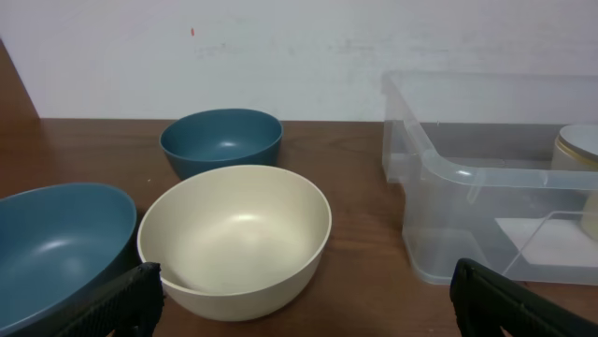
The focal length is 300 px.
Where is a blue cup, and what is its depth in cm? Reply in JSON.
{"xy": [225, 137], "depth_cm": 49.3}
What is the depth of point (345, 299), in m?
0.275
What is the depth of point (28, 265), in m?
0.304
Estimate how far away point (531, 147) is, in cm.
47.7
